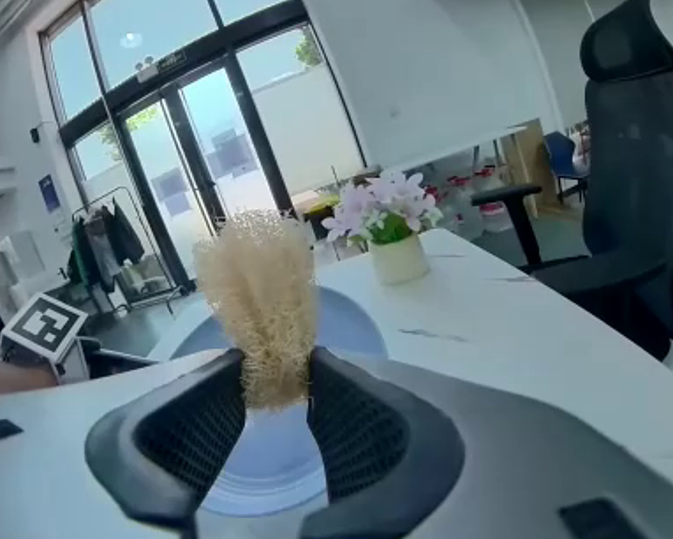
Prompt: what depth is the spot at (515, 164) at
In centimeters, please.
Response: 204.0 centimeters

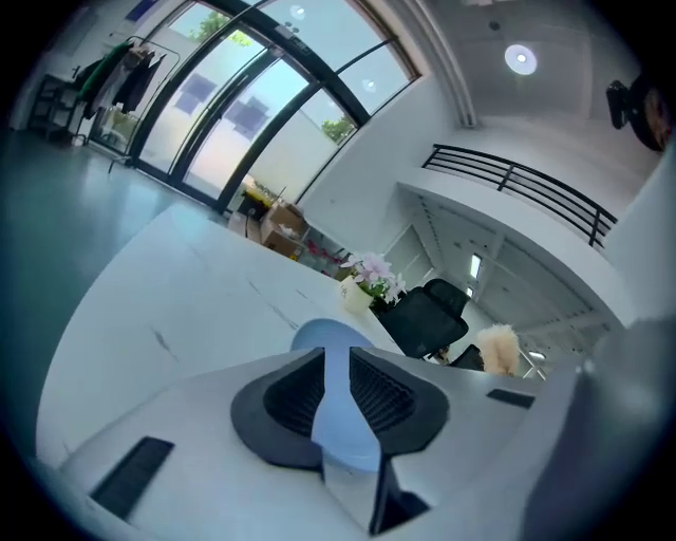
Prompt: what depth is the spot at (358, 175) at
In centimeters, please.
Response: 238.6 centimeters

